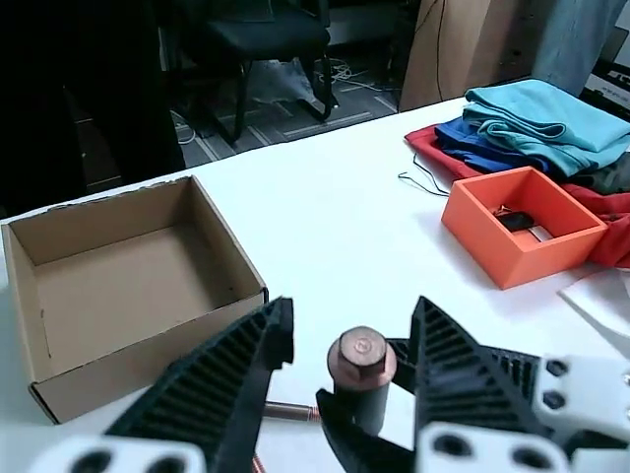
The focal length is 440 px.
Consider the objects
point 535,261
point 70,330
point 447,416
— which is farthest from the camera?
point 535,261

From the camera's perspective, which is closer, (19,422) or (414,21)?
(19,422)

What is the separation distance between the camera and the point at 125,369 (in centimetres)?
29.3

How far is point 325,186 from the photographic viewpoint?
485mm

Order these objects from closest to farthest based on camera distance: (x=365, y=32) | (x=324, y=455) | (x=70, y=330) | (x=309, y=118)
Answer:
(x=324, y=455) < (x=70, y=330) < (x=309, y=118) < (x=365, y=32)

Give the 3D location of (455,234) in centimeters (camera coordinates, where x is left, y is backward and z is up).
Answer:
(-14.0, -44.4, 0.1)

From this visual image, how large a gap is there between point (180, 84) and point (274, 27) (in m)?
0.465

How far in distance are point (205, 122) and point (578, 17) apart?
136.9 centimetres

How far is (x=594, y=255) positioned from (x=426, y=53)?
5.040 feet

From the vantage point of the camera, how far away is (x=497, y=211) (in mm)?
472

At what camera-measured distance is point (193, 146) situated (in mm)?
1611

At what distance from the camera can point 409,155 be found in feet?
1.782

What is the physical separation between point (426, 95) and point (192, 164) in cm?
98.1

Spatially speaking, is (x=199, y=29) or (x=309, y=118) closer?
(x=199, y=29)

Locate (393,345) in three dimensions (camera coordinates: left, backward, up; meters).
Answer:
(-0.028, -0.157, -0.039)

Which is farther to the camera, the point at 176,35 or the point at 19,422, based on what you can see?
the point at 176,35

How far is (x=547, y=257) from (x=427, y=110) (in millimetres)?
310

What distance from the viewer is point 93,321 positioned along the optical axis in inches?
13.41

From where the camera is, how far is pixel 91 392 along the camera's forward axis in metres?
0.286

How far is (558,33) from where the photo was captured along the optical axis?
5.036ft

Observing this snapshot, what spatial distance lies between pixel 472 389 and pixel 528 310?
13.19 inches

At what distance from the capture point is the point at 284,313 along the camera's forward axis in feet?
0.395

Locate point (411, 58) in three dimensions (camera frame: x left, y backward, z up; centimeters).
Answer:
(-39.8, -183.1, 72.5)
